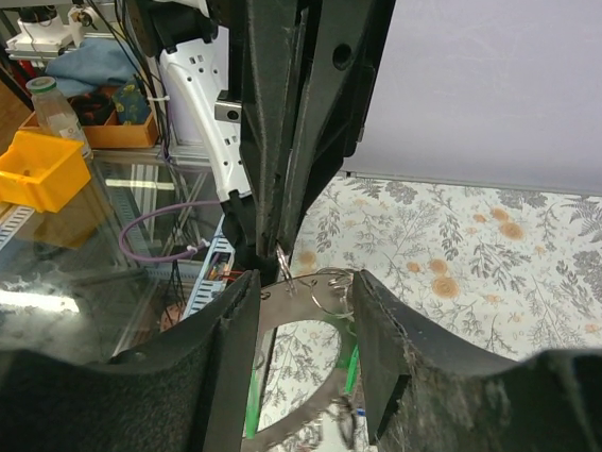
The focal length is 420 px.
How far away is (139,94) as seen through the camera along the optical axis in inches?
35.00

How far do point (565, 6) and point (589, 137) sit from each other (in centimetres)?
25.1

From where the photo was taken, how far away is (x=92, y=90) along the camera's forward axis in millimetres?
914

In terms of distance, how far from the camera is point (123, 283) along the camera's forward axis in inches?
24.51

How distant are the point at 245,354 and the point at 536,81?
0.77 m

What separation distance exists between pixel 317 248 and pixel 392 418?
0.59m

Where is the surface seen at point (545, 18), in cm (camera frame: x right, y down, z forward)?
(37.6, -31.9, 62.4)

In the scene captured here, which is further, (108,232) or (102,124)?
(102,124)

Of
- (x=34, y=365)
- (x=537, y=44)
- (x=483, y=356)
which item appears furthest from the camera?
(x=537, y=44)

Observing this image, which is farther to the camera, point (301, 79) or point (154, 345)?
point (301, 79)

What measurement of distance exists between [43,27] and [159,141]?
25.86 inches

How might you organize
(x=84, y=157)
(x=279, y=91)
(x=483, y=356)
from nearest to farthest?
(x=483, y=356) < (x=279, y=91) < (x=84, y=157)

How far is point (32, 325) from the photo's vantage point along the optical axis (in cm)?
57.1

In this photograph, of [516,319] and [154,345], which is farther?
[516,319]

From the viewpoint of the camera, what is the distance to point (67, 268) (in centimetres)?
64.4

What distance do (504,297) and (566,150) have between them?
36.4 centimetres

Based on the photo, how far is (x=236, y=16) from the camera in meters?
0.18

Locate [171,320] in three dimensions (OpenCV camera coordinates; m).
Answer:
(-0.178, 0.130, 0.575)

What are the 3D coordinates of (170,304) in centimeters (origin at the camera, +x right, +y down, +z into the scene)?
(-18.6, 11.2, 59.5)

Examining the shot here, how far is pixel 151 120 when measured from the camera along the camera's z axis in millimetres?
849

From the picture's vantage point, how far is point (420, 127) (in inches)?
30.87

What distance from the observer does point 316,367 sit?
0.52m

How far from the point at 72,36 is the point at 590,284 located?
1.41 metres
